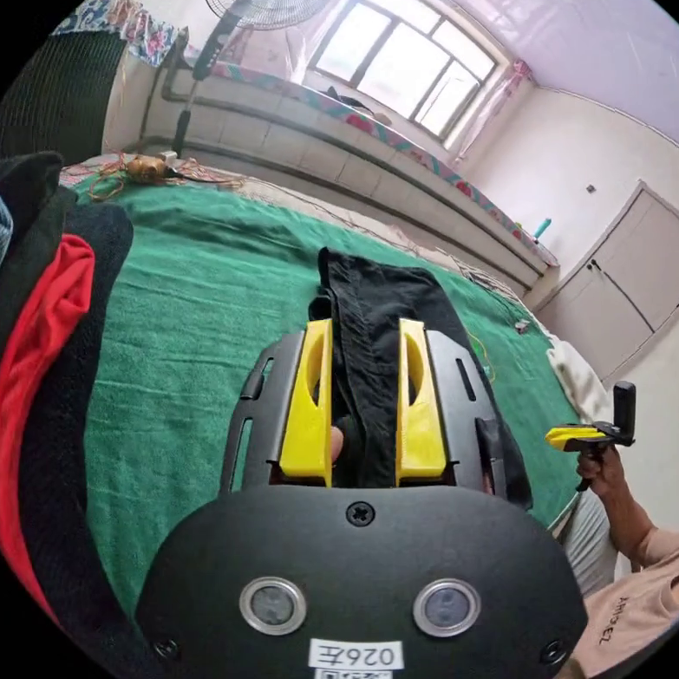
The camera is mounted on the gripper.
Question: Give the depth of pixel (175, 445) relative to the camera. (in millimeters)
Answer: 192 millimeters.

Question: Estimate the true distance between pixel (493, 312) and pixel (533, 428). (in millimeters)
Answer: 447 millimeters.

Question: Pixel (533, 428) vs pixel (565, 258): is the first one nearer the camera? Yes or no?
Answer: Yes.

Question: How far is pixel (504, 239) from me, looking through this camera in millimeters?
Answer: 1629 millimeters.

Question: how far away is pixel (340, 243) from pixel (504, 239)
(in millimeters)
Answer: 1849 millimeters.

